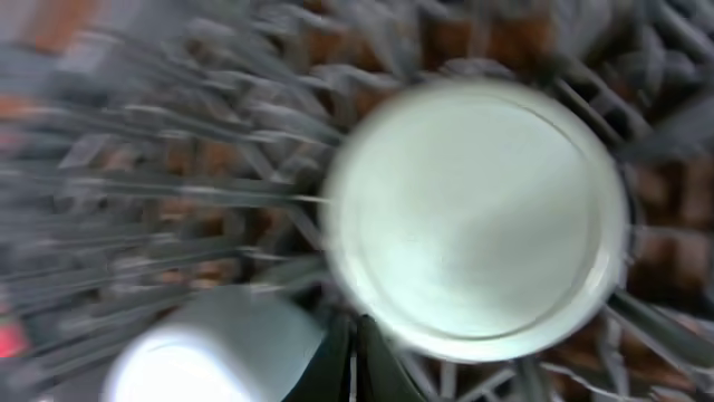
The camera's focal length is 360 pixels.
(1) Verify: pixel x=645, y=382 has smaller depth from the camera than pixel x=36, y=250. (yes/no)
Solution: Yes
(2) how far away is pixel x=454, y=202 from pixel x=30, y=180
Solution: Roughly 335 millimetres
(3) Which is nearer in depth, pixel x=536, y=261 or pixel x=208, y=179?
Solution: Pixel x=536, y=261
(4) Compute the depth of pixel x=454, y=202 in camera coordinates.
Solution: Roughly 155 millimetres
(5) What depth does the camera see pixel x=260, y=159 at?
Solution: Roughly 244 millimetres
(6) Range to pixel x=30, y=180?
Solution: Roughly 291 millimetres
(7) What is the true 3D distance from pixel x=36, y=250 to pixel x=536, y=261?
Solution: Roughly 374 millimetres
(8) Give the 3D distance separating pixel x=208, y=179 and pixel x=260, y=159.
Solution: Roughly 46 millimetres
